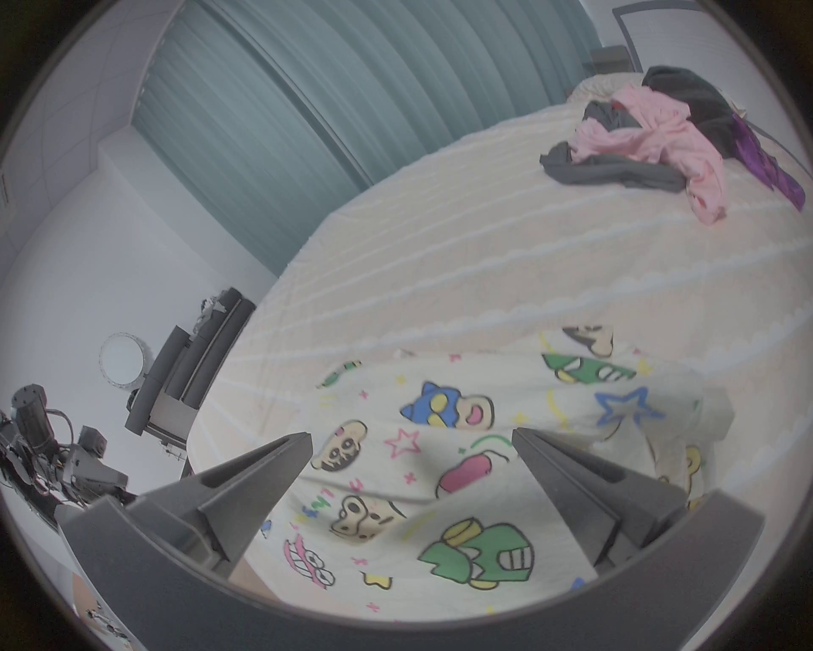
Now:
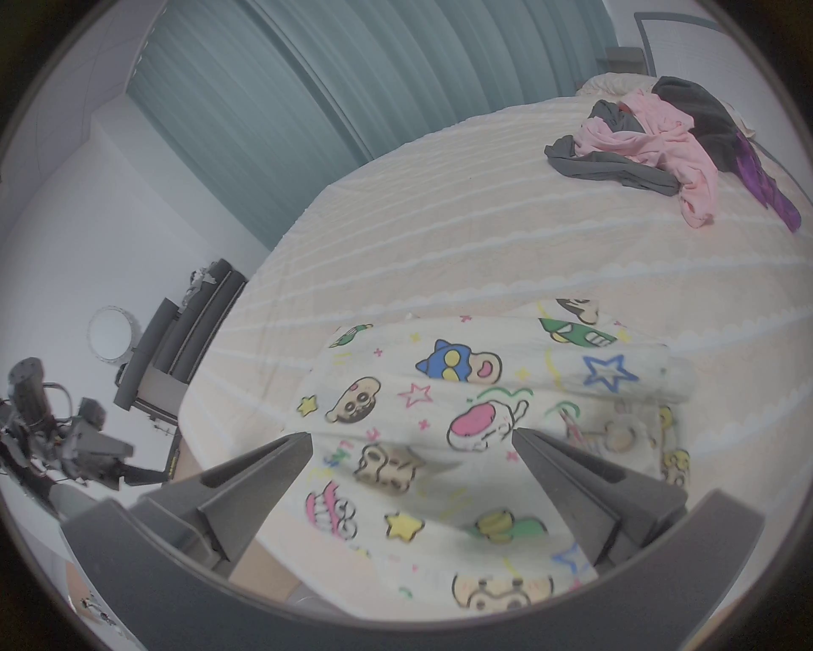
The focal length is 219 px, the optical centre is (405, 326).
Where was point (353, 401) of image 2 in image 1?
[338, 447]
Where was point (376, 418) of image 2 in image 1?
[360, 467]
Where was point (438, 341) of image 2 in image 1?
[425, 383]
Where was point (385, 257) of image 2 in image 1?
[380, 286]
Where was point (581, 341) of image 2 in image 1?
[593, 379]
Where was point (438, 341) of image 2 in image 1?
[426, 383]
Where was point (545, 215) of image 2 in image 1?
[544, 229]
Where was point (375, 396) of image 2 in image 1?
[360, 443]
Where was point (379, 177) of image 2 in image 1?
[378, 203]
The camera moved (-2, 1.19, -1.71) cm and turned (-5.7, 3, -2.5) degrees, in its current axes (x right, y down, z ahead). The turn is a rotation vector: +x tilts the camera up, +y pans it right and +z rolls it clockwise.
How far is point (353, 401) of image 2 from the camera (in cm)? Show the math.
Same point in image 1: (338, 447)
Lens distortion: too large to triangulate
Estimated depth ≈ 17.3 cm
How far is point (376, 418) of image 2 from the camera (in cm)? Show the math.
Same point in image 1: (360, 467)
Lens distortion: too large to triangulate
Estimated depth ≈ 15.5 cm
